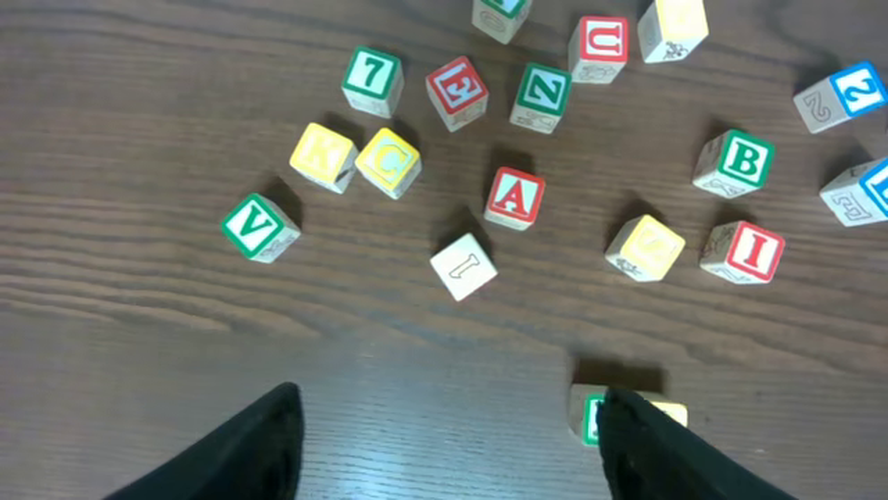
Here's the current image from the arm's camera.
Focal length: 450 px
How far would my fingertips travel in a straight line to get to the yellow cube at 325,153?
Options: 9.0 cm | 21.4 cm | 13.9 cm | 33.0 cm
21.4 cm
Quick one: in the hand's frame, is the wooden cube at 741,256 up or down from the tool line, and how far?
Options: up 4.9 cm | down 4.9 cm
down 4.9 cm
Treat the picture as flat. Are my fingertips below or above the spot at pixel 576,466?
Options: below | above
above
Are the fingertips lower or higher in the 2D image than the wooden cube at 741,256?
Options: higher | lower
lower
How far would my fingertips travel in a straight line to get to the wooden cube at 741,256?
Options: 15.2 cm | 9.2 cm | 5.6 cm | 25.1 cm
25.1 cm
